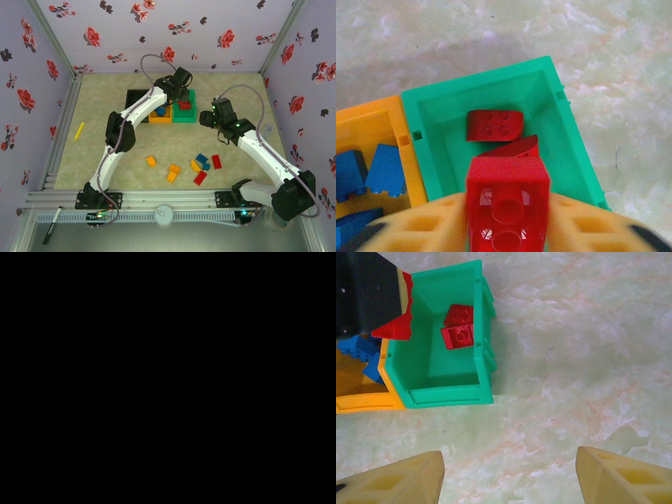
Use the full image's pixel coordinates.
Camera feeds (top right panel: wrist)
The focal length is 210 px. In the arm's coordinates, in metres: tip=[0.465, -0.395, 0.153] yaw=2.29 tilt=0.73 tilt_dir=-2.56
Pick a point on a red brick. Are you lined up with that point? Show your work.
Red brick: pixel (506, 183)
Where the gripper would land if it went straight down: (506, 190)
Offset right in the picture ≈ -0.002 m
Offset up in the picture ≈ 0.003 m
Picture right, in the arm's axes = (cos(yaw), sin(yaw)) = (cos(2.29), sin(2.29)) = (-0.659, 0.752)
Picture up, in the arm's axes = (-sin(yaw), cos(yaw)) = (-0.752, -0.659)
Move = offset right × picture right + offset up × picture up = -0.002 × (-0.659, 0.752) + 0.003 × (-0.752, -0.659) = (-0.001, -0.003) m
Target = tip + move = (0.465, -0.395) + (-0.001, -0.003) = (0.464, -0.398) m
Distance to move = √((-0.001)² + (-0.003)²) = 0.003 m
Lined up (within 0.02 m)? 0.003 < 0.02, so yes
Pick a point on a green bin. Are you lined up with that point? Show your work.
Green bin: pixel (578, 152)
Where the gripper would land if it went straight down: (506, 190)
Offset right in the picture ≈ 0.062 m
Offset up in the picture ≈ 0.023 m
Picture right, in the arm's axes = (cos(yaw), sin(yaw)) = (cos(2.29), sin(2.29)) = (-0.659, 0.752)
Picture up, in the arm's axes = (-sin(yaw), cos(yaw)) = (-0.752, -0.659)
Move = offset right × picture right + offset up × picture up = 0.062 × (-0.659, 0.752) + 0.023 × (-0.752, -0.659) = (-0.058, 0.031) m
Target = tip + move = (0.465, -0.395) + (-0.058, 0.031) = (0.407, -0.364) m
Distance to move = √((-0.058)² + 0.031²) = 0.066 m
Lined up (within 0.02 m)? 0.066 ≥ 0.02, so no
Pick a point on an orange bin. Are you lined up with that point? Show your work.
Orange bin: pixel (367, 118)
Where the gripper would land if it went straight down: (506, 190)
Offset right in the picture ≈ -0.096 m
Offset up in the picture ≈ 0.044 m
Picture right, in the arm's axes = (cos(yaw), sin(yaw)) = (cos(2.29), sin(2.29)) = (-0.659, 0.752)
Picture up, in the arm's axes = (-sin(yaw), cos(yaw)) = (-0.752, -0.659)
Move = offset right × picture right + offset up × picture up = -0.096 × (-0.659, 0.752) + 0.044 × (-0.752, -0.659) = (0.030, -0.101) m
Target = tip + move = (0.465, -0.395) + (0.030, -0.101) = (0.495, -0.496) m
Distance to move = √(0.030² + (-0.101)²) = 0.105 m
Lined up (within 0.02 m)? 0.105 ≥ 0.02, so no
